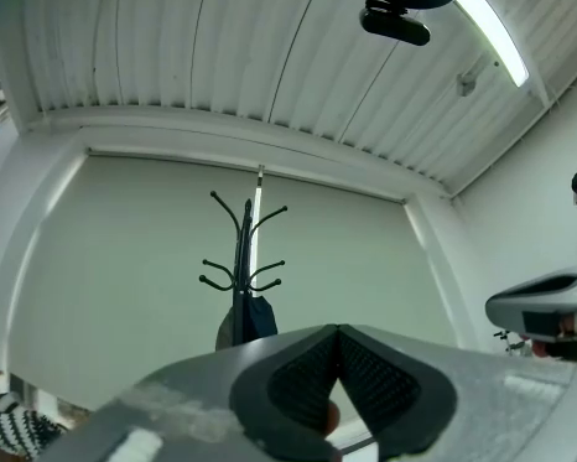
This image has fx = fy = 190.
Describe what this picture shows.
A tilted, wide-angle view past dark gripper jaws over a grey surface shows a coat stand in front of large pale window blinds, under a white ridged ceiling with a lit lamp.

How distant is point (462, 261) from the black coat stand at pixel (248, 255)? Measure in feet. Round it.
about 7 feet

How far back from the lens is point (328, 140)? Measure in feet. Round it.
about 5 feet

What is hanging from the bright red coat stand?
The coat stand is black rather than red, and dark clothing or a bag seems to hang from it.

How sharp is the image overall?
Somewhat soft and grainy

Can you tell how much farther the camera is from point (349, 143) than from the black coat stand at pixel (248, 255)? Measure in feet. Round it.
about 3 feet

